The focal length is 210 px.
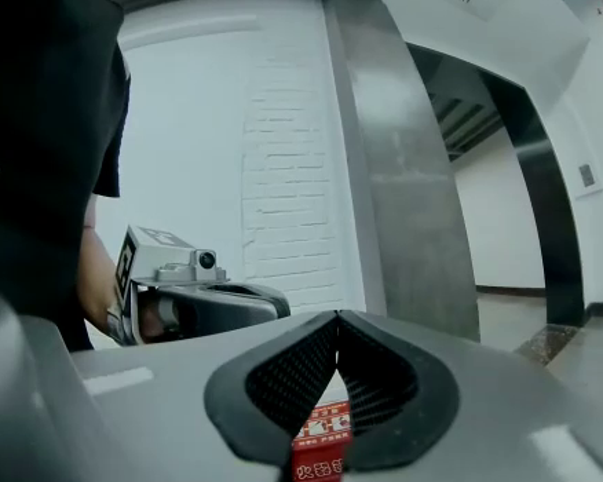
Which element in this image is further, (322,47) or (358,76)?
(322,47)

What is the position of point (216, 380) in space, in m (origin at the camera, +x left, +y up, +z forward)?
(0.023, -0.036, 0.050)

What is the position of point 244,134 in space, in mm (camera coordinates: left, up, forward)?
(263, 453, 839)

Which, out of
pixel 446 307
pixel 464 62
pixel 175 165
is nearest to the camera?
pixel 446 307

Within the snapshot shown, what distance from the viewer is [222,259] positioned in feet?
2.654

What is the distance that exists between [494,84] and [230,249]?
2.567m

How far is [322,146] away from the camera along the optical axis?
855 millimetres

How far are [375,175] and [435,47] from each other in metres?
1.475

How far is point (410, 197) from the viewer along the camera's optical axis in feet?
2.057

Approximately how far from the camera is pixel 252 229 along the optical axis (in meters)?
0.823

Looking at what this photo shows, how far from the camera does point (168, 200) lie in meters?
0.803

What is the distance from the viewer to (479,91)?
1229 millimetres

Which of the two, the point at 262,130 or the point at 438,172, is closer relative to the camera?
the point at 438,172

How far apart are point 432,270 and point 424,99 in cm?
71.7

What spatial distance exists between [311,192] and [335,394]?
0.855 metres

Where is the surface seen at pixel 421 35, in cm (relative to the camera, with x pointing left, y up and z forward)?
(-78.8, 145.4, 87.7)

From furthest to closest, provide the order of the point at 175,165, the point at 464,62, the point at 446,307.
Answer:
the point at 464,62 > the point at 175,165 > the point at 446,307

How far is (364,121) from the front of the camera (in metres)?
0.638

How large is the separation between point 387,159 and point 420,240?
30.4cm

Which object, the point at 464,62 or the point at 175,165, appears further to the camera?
the point at 464,62

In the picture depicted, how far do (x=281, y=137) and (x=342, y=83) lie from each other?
36.7cm

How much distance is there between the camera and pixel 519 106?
1.127 metres

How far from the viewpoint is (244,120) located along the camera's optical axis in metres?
0.842
